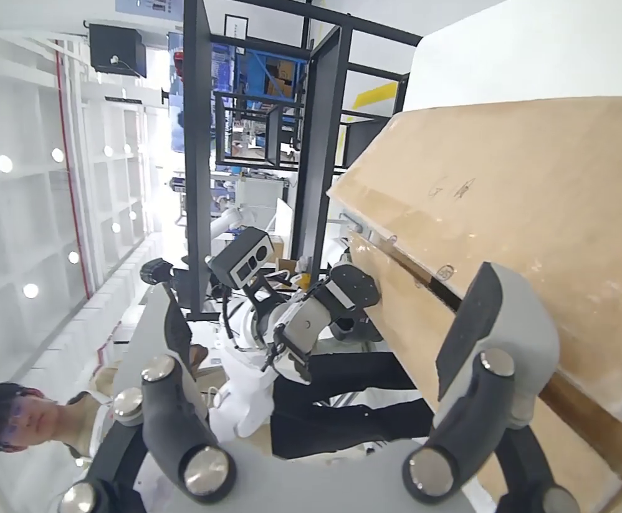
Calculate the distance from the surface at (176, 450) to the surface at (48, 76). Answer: ~561.0 cm
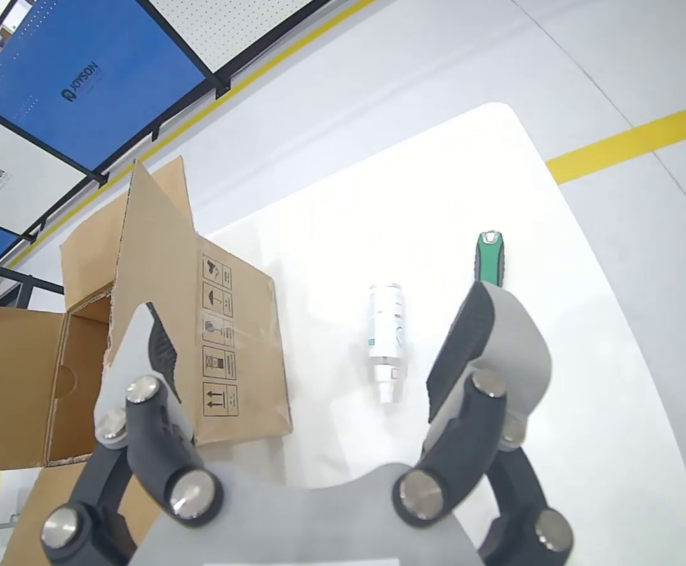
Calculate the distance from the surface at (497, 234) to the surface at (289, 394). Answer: ~32.7 cm
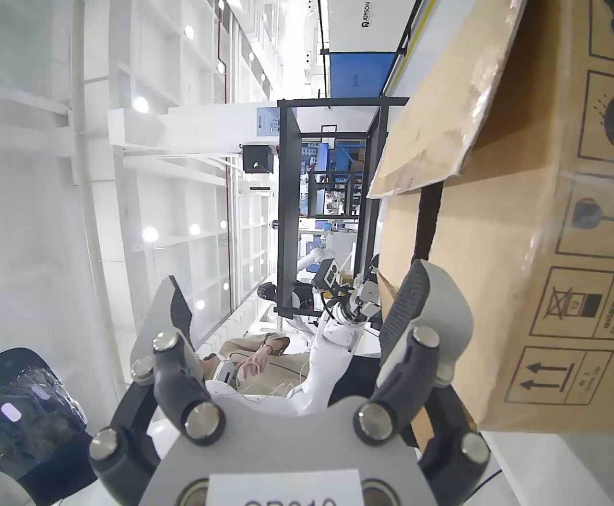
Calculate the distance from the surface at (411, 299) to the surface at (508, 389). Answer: ~8.8 cm
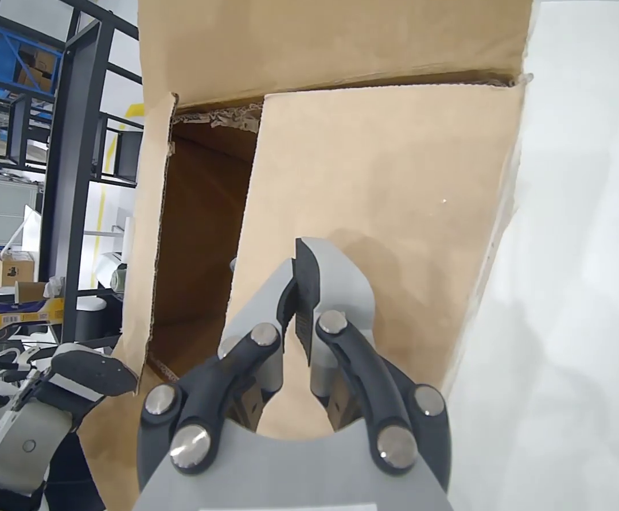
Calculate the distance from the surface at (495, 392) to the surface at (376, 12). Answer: ~28.7 cm
